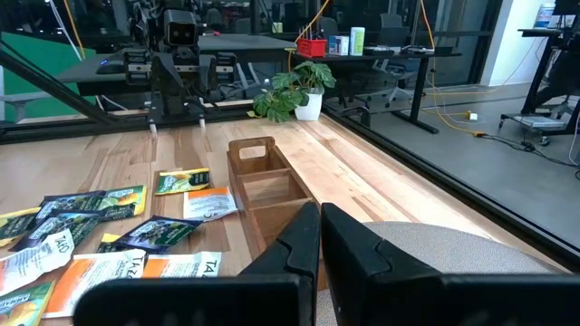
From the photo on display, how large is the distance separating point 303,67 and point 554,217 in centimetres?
197.5

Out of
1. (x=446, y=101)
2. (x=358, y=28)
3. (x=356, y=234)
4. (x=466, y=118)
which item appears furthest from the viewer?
(x=446, y=101)

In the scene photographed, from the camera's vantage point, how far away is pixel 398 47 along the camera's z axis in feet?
9.102

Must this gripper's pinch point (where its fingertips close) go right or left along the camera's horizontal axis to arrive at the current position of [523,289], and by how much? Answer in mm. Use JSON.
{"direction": "right", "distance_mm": 17}

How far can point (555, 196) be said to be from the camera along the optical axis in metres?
1.984

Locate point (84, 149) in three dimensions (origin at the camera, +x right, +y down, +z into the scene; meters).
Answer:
(-0.395, -0.027, 0.548)

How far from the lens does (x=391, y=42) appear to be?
288.0 cm

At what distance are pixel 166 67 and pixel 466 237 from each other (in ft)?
1.596

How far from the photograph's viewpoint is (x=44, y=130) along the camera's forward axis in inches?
23.81

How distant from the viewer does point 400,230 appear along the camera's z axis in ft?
1.146

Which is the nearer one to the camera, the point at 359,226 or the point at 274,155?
the point at 359,226

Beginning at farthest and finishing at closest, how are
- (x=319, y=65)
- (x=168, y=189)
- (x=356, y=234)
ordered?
(x=319, y=65) → (x=168, y=189) → (x=356, y=234)

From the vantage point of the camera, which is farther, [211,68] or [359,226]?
[211,68]

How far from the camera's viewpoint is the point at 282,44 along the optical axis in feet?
3.782

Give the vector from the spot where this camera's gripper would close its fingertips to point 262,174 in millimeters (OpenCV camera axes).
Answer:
(-53, -5, 274)

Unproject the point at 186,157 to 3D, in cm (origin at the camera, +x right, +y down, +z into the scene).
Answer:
(-19.2, -1.2, 52.1)

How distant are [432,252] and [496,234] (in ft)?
0.304

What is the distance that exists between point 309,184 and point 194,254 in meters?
0.198

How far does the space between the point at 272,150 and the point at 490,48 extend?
16.655 ft

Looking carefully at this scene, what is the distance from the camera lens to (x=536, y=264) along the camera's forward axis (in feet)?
0.989

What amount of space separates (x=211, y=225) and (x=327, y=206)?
0.277m

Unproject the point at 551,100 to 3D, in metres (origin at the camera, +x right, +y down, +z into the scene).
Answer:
(2.740, -0.675, 3.122)

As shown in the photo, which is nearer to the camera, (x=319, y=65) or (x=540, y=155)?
(x=319, y=65)

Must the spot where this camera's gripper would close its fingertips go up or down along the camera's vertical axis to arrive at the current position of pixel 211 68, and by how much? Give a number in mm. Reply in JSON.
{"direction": "up", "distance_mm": 188}

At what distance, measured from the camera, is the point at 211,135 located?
2.056 feet

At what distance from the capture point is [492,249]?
32.1cm

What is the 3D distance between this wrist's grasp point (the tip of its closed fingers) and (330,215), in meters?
0.017
